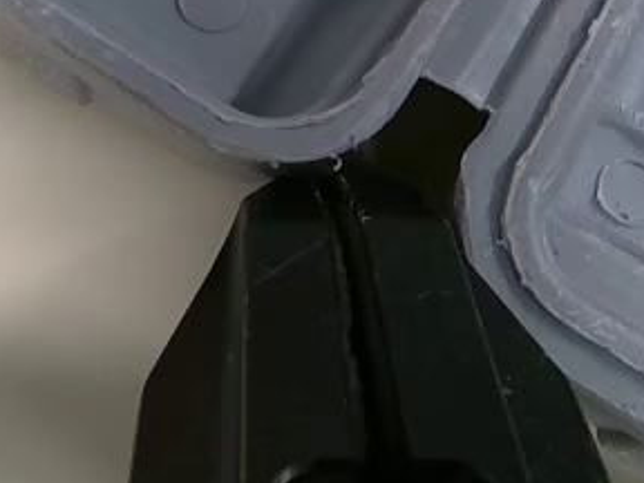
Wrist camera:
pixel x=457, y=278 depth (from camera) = 71 mm
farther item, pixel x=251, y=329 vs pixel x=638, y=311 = pixel x=638, y=311
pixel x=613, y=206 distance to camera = 102 mm
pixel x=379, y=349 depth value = 65 mm
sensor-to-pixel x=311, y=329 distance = 65 mm
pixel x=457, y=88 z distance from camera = 85 mm
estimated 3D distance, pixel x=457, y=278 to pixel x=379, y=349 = 10 mm
